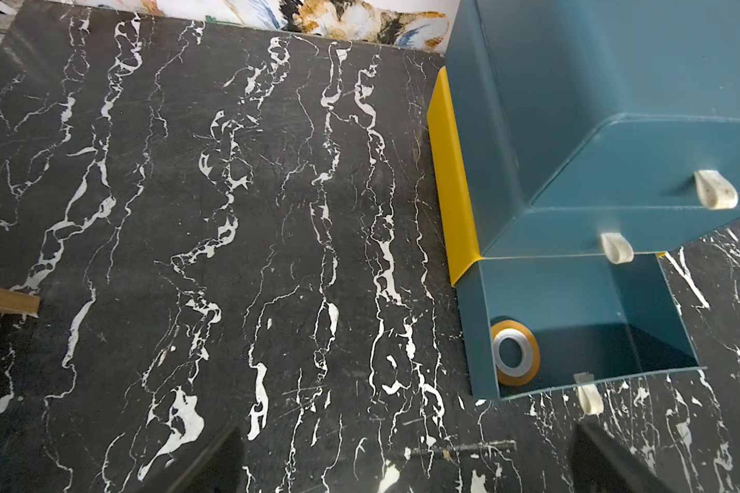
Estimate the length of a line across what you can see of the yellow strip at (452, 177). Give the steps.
True size ≈ 19.5 cm
Opposite edges: (437, 77), (466, 270)
Apparent size = √((466 - 437)² + (270 - 77)²) = 195 px
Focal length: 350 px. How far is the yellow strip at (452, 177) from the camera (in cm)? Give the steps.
Distance = focal length × true size / apparent size = 350 × 19.5 / 195 = 35.0 cm
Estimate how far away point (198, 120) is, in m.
0.36
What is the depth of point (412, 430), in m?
0.29
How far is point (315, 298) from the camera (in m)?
0.32
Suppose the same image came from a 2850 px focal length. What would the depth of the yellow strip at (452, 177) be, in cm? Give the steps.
Distance = focal length × true size / apparent size = 2850 × 19.5 / 195 = 285.0 cm
